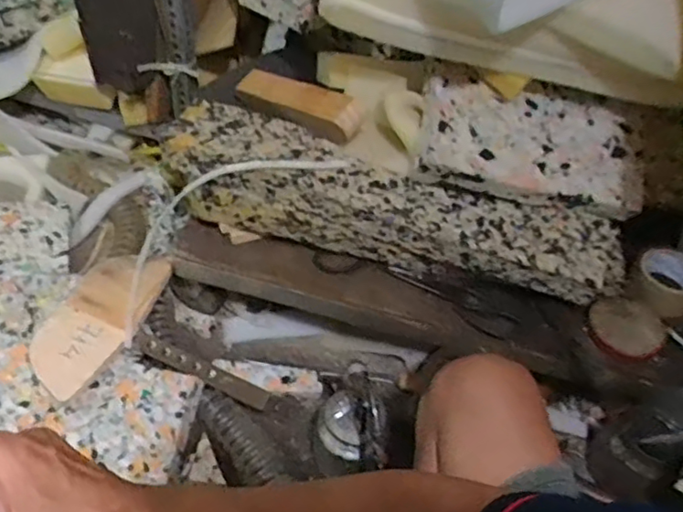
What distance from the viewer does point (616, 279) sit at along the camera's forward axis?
0.919 metres

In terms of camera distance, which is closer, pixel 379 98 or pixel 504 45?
pixel 504 45

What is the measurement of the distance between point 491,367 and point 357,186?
371mm

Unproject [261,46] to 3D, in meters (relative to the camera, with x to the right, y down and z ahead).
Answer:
(-0.150, -0.396, 1.182)

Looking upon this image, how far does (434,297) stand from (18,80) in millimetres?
928

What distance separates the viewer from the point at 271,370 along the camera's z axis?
1005 mm

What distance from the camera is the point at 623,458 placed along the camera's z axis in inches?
34.78

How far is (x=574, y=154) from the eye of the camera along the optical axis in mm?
891

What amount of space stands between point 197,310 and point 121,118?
0.487 metres

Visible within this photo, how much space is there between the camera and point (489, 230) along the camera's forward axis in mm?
873

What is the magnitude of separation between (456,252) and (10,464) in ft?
2.142

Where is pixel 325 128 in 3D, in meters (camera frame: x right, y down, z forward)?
(-0.024, -0.184, 0.903)

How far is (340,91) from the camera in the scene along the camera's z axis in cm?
93.5

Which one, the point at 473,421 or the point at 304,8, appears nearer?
the point at 473,421

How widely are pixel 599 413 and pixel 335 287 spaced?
1.594ft

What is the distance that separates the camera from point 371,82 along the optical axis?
0.914 m

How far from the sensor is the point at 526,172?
0.879 m

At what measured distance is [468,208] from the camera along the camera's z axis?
0.891 metres

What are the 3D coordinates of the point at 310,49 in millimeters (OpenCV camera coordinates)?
(-53, -352, 1068)

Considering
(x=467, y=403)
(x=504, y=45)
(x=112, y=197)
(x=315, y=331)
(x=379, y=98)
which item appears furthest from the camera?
(x=112, y=197)

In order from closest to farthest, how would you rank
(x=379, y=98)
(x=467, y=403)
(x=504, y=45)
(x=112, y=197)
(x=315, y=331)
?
(x=467, y=403), (x=504, y=45), (x=379, y=98), (x=315, y=331), (x=112, y=197)

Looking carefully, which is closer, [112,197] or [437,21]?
[437,21]

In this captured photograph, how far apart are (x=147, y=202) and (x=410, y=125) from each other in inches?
23.78
